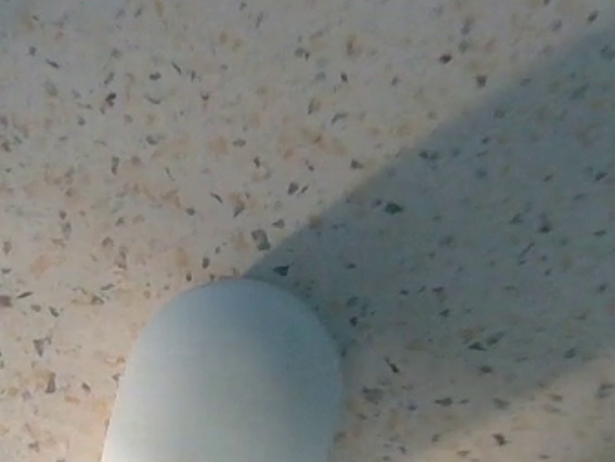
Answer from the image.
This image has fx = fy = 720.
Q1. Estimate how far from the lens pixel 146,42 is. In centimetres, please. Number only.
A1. 15.5

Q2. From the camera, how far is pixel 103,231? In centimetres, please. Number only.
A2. 15.3

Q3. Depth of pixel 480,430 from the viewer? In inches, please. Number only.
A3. 5.8

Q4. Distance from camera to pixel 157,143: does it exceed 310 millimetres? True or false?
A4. false

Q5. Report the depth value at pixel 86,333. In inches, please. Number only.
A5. 6.0

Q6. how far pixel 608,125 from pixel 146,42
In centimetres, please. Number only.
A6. 9.7

